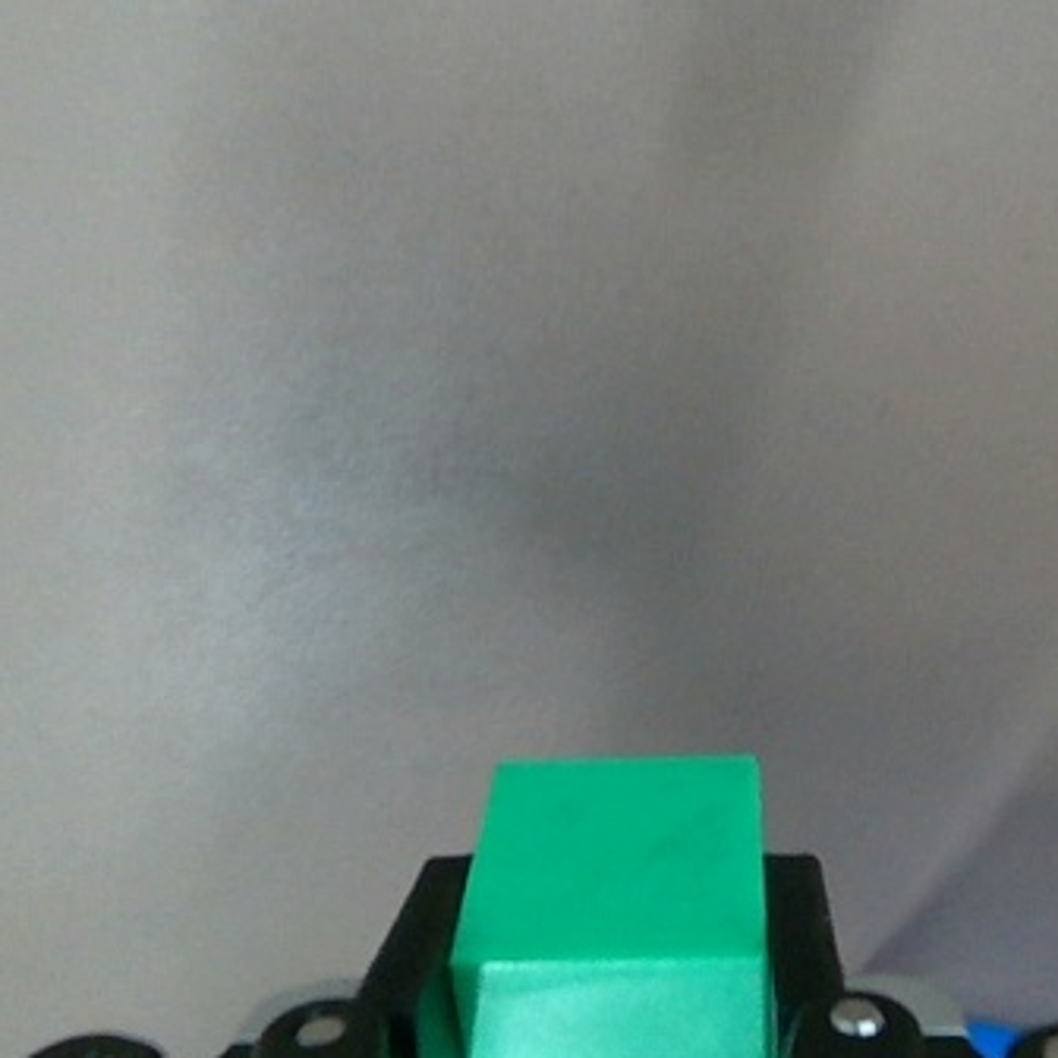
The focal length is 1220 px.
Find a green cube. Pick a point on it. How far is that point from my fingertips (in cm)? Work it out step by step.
Where the fingertips would meet: pixel (620, 917), depth ≈ 16.4 cm
Green cube: pixel (612, 939), depth ≈ 13.2 cm
Forward = object depth - fingertip depth = 13.2 - 16.4 = -3.2 cm
Right of the fingertips ≈ 0.1 cm
Down from the fingertips ≈ -0.9 cm
Total distance = sqrt(forward^2 + right^2 + down^2) = sqrt((-3.2)^2 + 0.1^2 + (-0.9)^2) = 3.3 cm
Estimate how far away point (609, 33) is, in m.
0.244
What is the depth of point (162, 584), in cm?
29.4
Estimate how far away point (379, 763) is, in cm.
33.0
